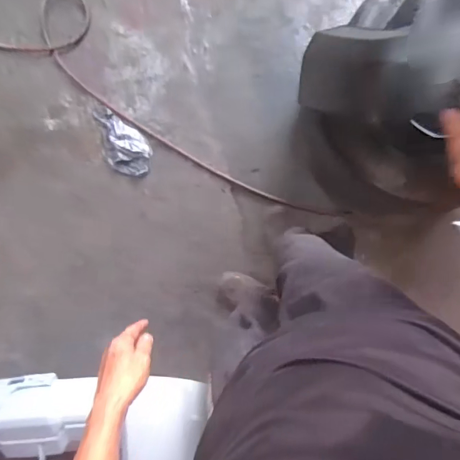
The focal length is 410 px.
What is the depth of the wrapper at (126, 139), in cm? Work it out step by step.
Endpoints: (107, 109), (127, 176)
True size ≈ 21.8 cm
Size in the image = √((127 − 107)² + (176 − 109)²) = 70 px
Depth = focal length × true size / size in the image = 410 × 21.8 / 70 = 127.7 cm
